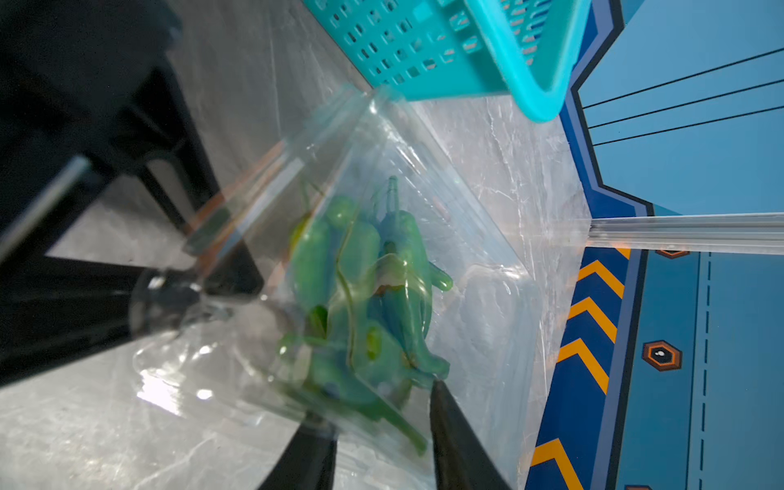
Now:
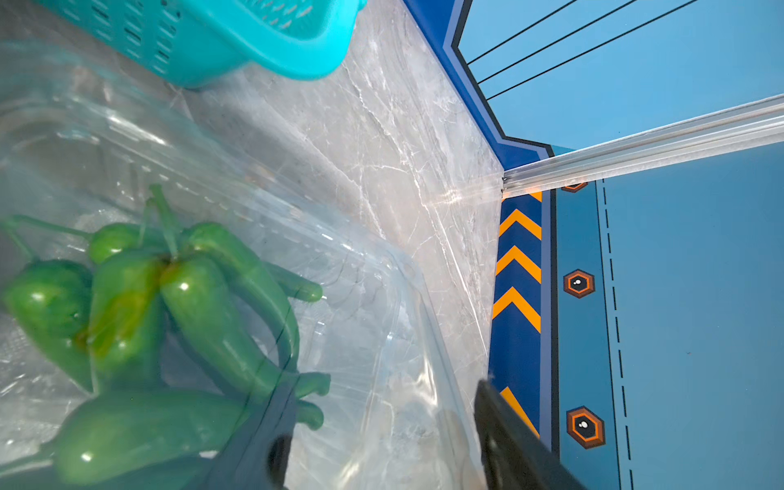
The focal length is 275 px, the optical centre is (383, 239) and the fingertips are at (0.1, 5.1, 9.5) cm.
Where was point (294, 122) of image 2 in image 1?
[443, 139]
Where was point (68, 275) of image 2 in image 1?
[326, 226]
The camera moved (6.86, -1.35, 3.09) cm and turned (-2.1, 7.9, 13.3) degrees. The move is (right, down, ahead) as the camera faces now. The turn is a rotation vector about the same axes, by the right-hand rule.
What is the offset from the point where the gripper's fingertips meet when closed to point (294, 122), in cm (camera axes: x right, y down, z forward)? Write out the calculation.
Same point in image 1: (443, 139)
Lens distortion: small
Corrected for the turn = (443, 139) rotated by (2.1, -7.9, -13.3) degrees = (380, 122)
Shift in x = 380 - 294 = 86 px
Pixels from centre = 380 - 383 = -3 px
Depth = (focal length * move right - pixels from centre * move ahead) / shift = (275 * 6.86 - (-3) * 3.09) / 86 = (1886.5 - (-9.27)) / 86 = 1895.77 / 86 = 22.0 cm
Right of the camera: about -7.2 cm
Down from the camera: about -8.8 cm
From the fingertips = (right, down, depth) - fingertips = (-7.2, -8.8, 22.0) - (0.1, 5.1, 9.5) = (-7.3, -13.9, 12.5) cm
Between the fingers? no
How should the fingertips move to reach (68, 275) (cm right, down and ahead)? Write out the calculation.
Same point in image 1: (326, 226)
Lens distortion: small
Corrected for the turn = (326, 226) rotated by (2.1, -7.9, -13.3) degrees = (282, 234)
Shift in x = 282 - 68 = 214 px
Pixels from centre = 282 - 383 = -101 px
Depth = (focal length * move right - pixels from centre * move ahead) / shift = (275 * 6.86 - (-101) * 3.09) / 214 = (1886.5 - (-312.09)) / 214 = 2198.59 / 214 = 10.3 cm
Right of the camera = (x - centre x) * depth / focal length = (68 - 383) * 10.3 / 275 = -11.8 cm
Down from the camera = (y - centre y) * depth / focal length = (275 - 239) * 10.3 / 275 = 1.3 cm
From the fingertips = (right, down, depth) - fingertips = (-11.8, 1.3, 10.3) - (0.1, 5.1, 9.5) = (-11.9, -3.8, 0.8) cm
Between the fingers? no
